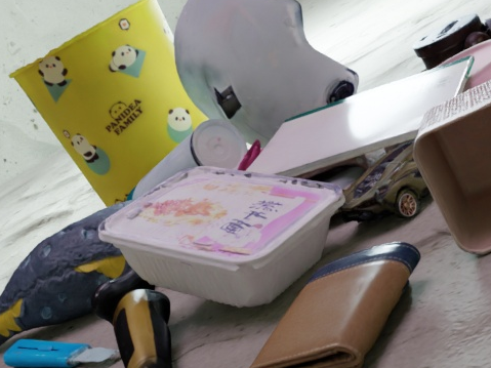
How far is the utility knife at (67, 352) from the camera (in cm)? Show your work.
Opposite edges: (3, 353), (118, 353)
Real size parallel to the image plane ~ 10.6 cm
Size in the image = 118 - 3 = 115 px
Focal length ~ 940 px
Depth = focal length * real size / size in the image = 940 * 10.6 / 115 = 86.6 cm
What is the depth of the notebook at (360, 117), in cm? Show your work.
Opposite edges: (250, 165), (465, 87)
Real size parallel to the image plane ~ 21.3 cm
Size in the image = sqrt((465 - 250)**2 + (165 - 87)**2) = 229 px
Depth = focal length * real size / size in the image = 940 * 21.3 / 229 = 87.4 cm
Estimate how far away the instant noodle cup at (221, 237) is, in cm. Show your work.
Opposite edges: (104, 222), (322, 253)
Real size parallel to the image plane ~ 17.9 cm
Size in the image = sqrt((322 - 104)**2 + (253 - 222)**2) = 220 px
Depth = focal length * real size / size in the image = 940 * 17.9 / 220 = 76.5 cm
